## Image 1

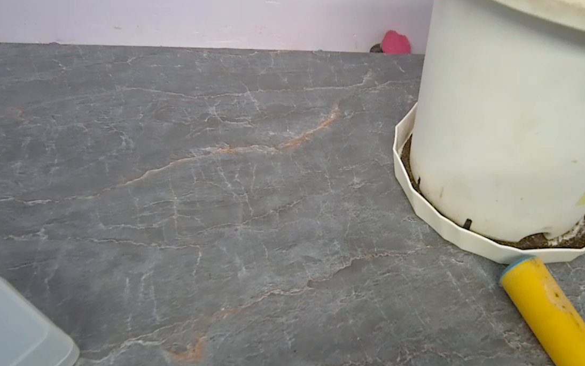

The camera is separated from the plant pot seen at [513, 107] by 16.3 centimetres.
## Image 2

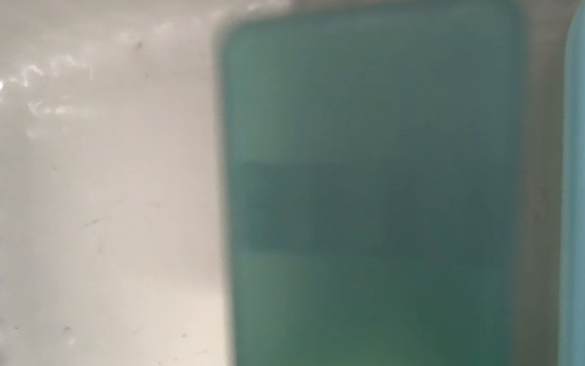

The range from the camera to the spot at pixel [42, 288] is 16.1 centimetres.
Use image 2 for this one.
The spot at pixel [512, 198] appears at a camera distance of 8.5 centimetres.
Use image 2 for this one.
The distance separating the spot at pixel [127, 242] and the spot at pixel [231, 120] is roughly 6.0 centimetres.
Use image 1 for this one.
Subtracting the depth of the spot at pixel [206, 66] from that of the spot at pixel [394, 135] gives -8.6 centimetres.
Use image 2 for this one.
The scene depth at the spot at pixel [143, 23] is 12.8 centimetres.
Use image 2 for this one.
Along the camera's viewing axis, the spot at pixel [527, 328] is 8.3 centimetres out.
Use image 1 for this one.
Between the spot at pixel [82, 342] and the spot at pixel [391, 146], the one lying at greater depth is the spot at pixel [391, 146].
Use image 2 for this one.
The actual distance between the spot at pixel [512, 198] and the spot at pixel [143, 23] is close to 12.0 centimetres.
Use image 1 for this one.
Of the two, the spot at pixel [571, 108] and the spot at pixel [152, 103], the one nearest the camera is the spot at pixel [571, 108].
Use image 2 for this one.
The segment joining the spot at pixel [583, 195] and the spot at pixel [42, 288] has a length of 19.3 centimetres.
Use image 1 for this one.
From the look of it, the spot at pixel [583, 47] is 13.4 centimetres from the camera.
